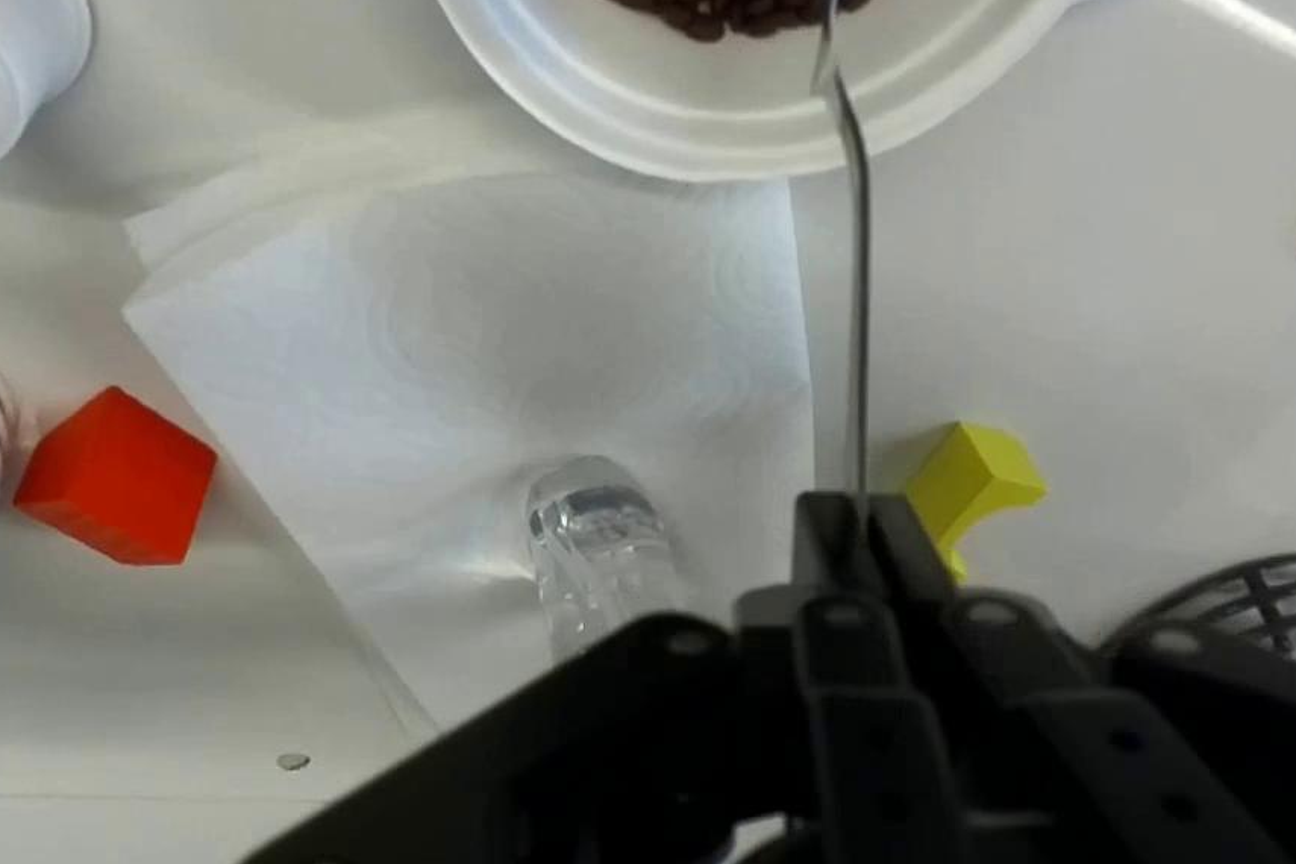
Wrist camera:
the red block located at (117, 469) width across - 1.9in
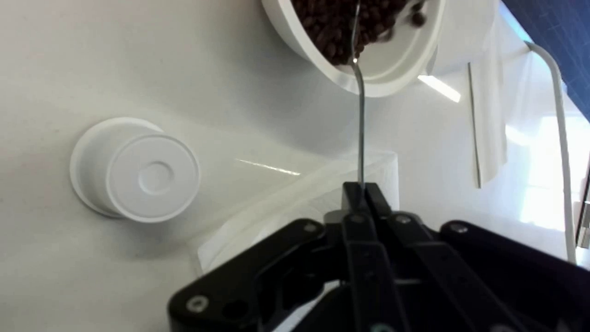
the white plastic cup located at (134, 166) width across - 2.4in
